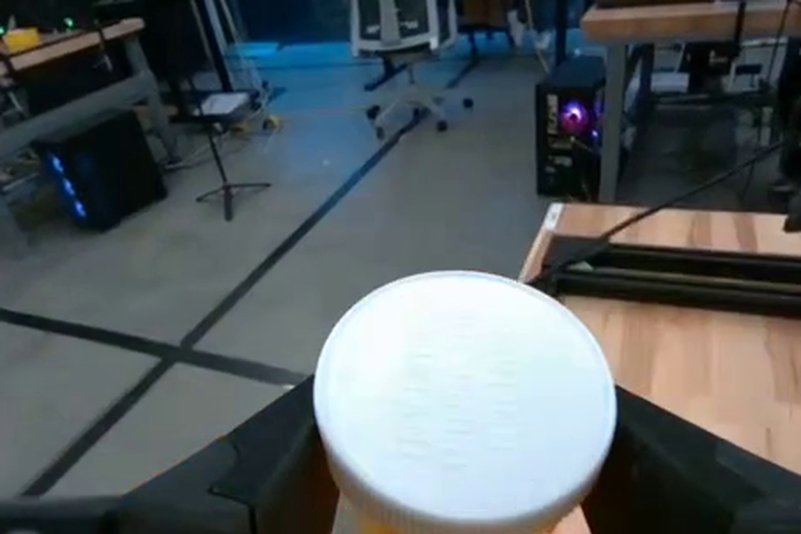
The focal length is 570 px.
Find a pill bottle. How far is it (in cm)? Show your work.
Location: (465, 430)
Endpoints: (322, 439), (612, 439)
Size in pixels = 612 - 322 = 290 px
Real size ≈ 3.8 cm
Depth = focal length × real size / size in pixels = 570 × 3.8 / 290 = 7.5 cm
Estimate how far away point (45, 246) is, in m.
2.74
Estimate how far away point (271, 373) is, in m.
1.78
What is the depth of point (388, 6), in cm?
298.3
